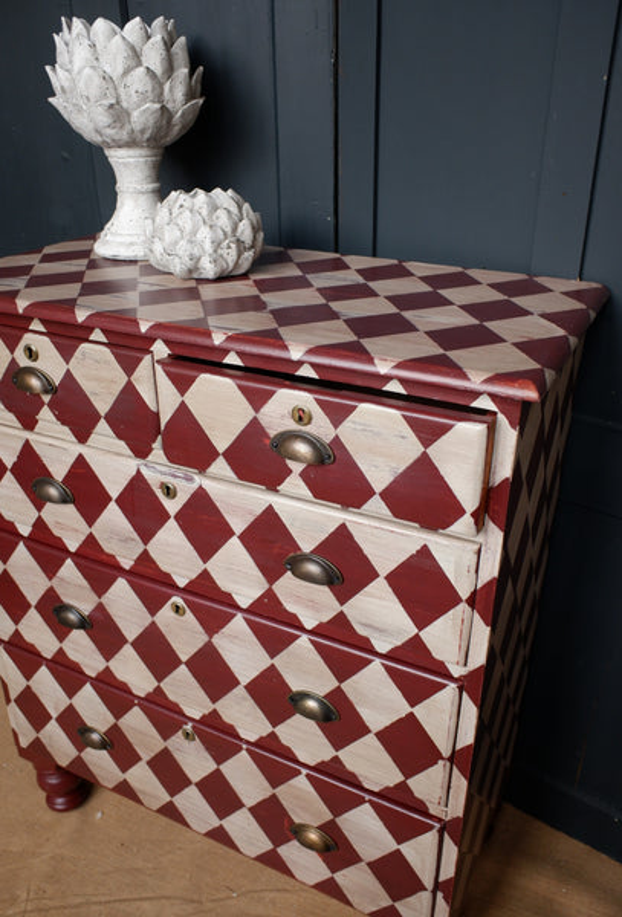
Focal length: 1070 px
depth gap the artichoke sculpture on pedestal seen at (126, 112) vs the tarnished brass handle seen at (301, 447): 0.28 metres
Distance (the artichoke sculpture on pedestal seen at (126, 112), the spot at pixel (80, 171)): 0.51 metres
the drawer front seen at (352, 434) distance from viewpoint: 1.29 metres
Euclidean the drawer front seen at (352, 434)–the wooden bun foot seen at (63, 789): 1.02 metres
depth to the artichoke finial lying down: 1.51 metres
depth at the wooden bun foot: 1.93 metres
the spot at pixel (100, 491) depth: 1.55 metres
